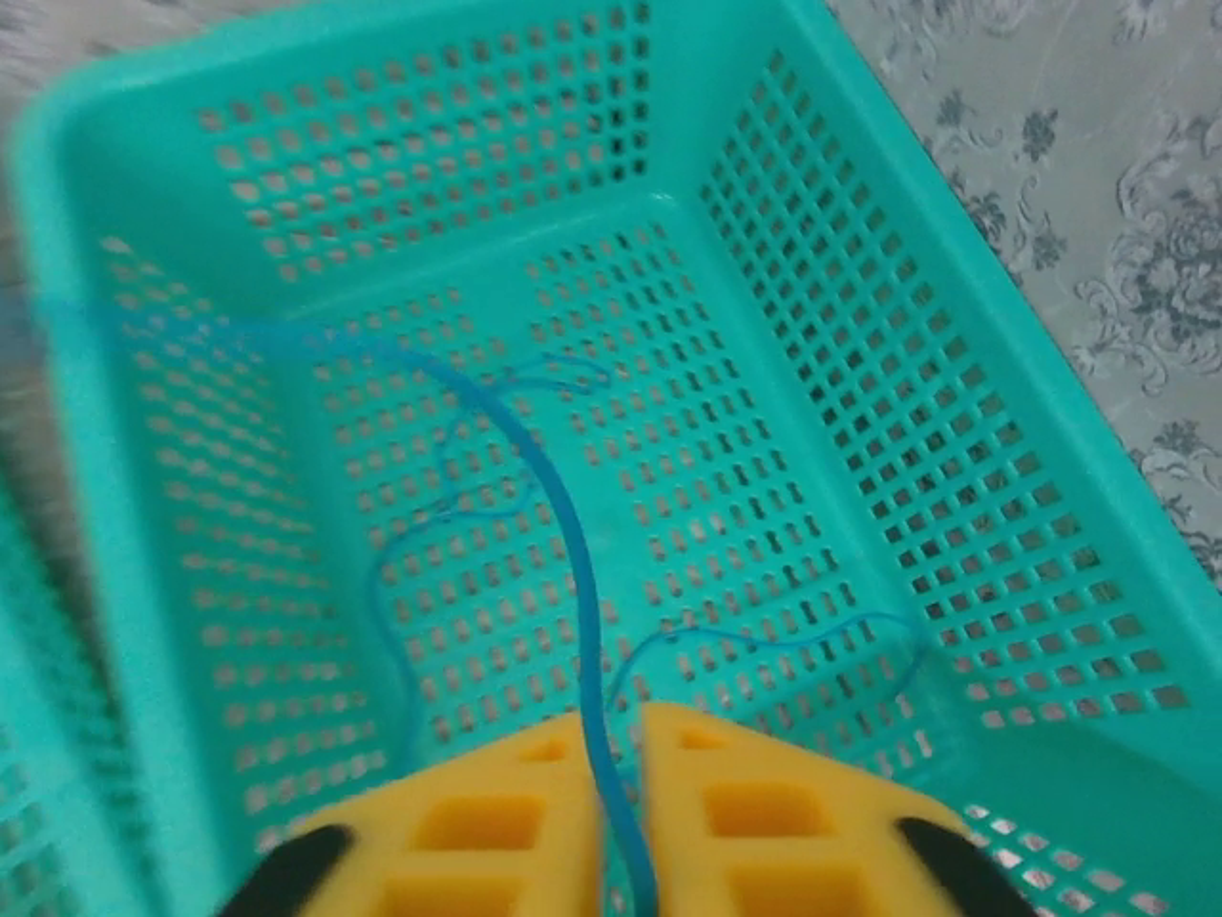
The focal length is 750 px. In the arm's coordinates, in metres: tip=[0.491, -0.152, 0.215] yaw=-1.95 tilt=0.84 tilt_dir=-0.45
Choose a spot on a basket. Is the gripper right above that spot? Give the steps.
Basket: at (898, 287)
Spot straight below the gripper: (580, 759)
Offset right in the image ≈ 0.106 m
Offset up in the image ≈ 0.145 m
Image right, in the arm's axes = (cos(yaw), sin(yaw)) = (cos(-1.95), sin(-1.95)) = (-0.370, -0.929)
Image up, in the arm's axes = (-sin(yaw), cos(yaw)) = (0.929, -0.370)
Move = offset right × image right + offset up × image up = 0.106 × (-0.370, -0.929) + 0.145 × (0.929, -0.370) = (0.095, -0.152) m
Goal = tip + move = (0.491, -0.152) + (0.095, -0.152) = (0.586, -0.304) m
Length of the move = √(0.095² + (-0.152)²) = 0.179 m
Lined up (within 0.02 m)? 0.179 ≥ 0.02, so no
